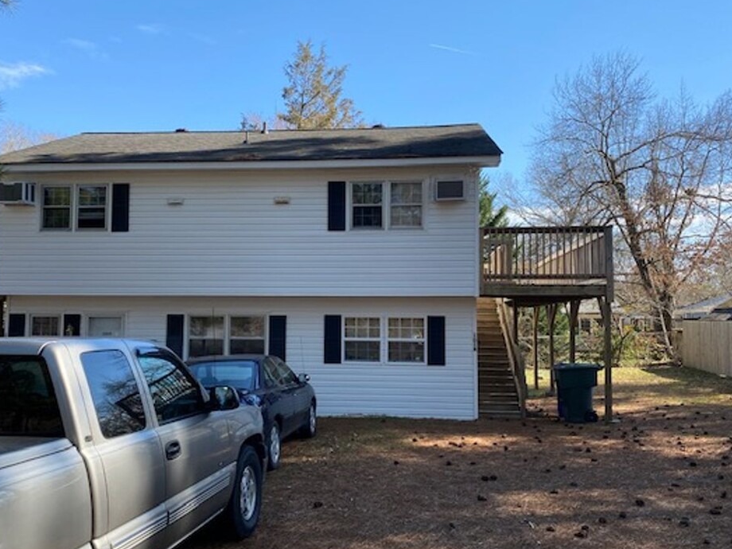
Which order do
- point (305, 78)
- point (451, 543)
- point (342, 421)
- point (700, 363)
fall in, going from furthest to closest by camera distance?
point (305, 78), point (700, 363), point (342, 421), point (451, 543)

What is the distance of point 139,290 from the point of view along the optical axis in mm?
14151

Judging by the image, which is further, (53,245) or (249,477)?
(53,245)

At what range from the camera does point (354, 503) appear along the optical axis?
6880 mm

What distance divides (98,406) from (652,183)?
2648 centimetres

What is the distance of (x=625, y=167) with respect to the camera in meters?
26.9

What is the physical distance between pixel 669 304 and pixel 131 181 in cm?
2130

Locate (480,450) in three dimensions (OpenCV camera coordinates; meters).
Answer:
(1.72, 2.66, 10.17)

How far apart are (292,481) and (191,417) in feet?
11.4

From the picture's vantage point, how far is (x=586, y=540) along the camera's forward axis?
5686mm

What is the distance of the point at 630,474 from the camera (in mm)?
8400

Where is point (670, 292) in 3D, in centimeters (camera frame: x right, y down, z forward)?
(1170, 69, 2625)

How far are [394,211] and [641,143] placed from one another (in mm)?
16657

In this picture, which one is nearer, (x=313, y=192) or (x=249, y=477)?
(x=249, y=477)

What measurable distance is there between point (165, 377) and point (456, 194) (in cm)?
963

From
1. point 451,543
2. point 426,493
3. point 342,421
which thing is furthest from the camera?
point 342,421

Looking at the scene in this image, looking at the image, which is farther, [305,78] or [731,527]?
[305,78]

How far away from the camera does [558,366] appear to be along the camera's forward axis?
1338 centimetres

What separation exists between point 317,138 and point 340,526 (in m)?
11.6

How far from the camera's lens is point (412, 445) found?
1061cm

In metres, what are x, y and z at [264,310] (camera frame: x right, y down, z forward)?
(-2.20, 0.78, 14.40)

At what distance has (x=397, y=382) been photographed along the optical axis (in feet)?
46.1

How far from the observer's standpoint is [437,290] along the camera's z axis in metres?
13.6
